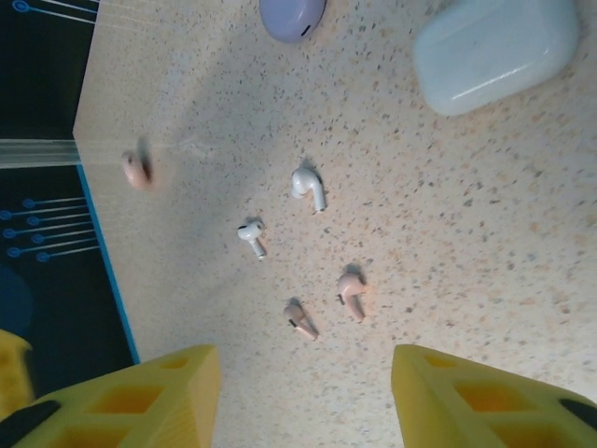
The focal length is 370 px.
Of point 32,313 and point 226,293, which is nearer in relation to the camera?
point 226,293

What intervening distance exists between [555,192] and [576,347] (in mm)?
66

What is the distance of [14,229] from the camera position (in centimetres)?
66.1

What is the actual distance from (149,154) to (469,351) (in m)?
0.41

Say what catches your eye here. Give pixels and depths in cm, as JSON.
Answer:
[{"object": "purple case", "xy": [292, 14], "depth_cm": 21.6}, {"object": "blurred pink case", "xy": [136, 170], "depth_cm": 48.7}, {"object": "white charging case", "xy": [494, 51], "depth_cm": 13.9}]

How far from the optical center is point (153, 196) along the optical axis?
462 mm

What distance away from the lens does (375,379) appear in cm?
23.7

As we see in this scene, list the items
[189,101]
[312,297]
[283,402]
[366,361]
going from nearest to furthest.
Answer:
[366,361], [312,297], [283,402], [189,101]

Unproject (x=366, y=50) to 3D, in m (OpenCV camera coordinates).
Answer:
(0.037, -0.100, 0.204)

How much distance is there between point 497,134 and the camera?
162mm

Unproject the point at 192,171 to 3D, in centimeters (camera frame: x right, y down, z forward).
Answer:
(-11.1, -5.8, 37.6)

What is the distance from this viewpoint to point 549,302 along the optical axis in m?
0.16

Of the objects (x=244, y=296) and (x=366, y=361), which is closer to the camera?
(x=366, y=361)

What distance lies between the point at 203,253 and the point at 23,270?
1.545 ft

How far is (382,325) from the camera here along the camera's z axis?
0.742 ft

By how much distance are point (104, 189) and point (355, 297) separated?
546mm

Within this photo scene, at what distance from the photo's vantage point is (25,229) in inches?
26.39

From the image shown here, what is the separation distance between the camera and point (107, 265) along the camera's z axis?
71.6cm
